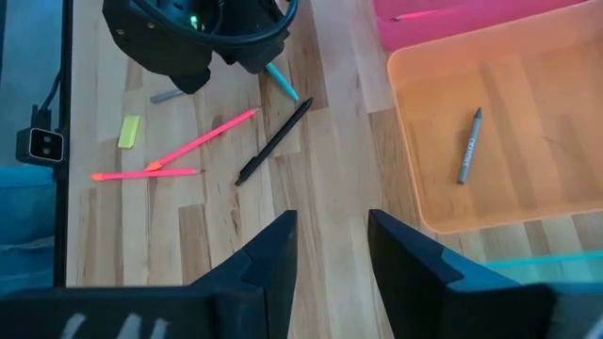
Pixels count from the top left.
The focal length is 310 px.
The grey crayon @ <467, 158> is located 27.7 centimeters from the end effector's fingertips.
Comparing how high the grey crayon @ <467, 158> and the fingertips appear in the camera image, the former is higher.
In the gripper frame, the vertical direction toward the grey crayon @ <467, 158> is down.
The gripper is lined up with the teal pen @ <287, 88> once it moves 3.8 centimeters left and 1.6 centimeters up.
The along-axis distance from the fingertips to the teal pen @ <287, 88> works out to 31.4 centimeters.
